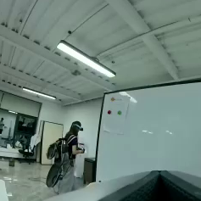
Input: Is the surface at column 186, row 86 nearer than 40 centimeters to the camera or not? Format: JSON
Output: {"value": false}
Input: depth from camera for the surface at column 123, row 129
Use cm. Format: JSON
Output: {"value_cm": 92.2}
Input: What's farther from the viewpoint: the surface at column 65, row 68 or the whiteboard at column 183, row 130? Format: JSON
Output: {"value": "surface at column 65, row 68"}
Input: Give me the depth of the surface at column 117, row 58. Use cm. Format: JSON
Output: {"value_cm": 268.2}
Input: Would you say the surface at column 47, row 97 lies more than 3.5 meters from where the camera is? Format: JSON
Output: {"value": true}
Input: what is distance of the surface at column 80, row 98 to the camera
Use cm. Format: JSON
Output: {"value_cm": 523.3}
